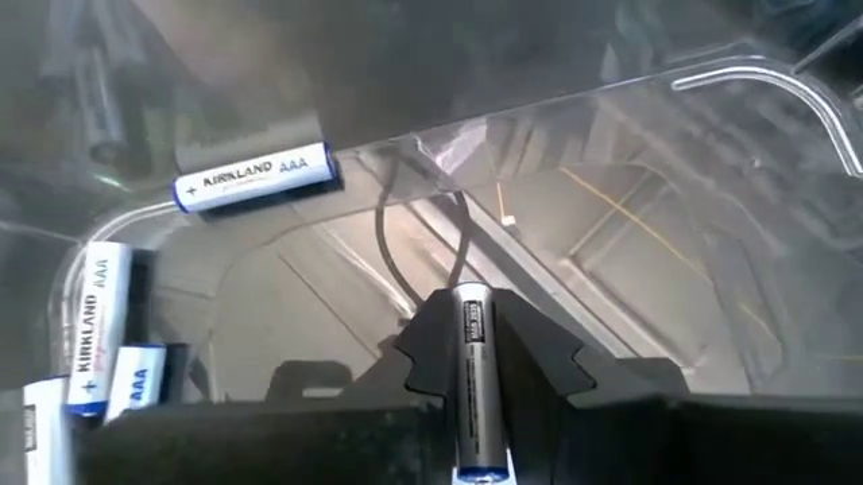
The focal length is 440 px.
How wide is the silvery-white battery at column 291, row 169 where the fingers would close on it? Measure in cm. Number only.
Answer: 1.1
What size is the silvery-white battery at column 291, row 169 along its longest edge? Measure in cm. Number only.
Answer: 4.8
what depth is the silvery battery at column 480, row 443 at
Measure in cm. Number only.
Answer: 7.7
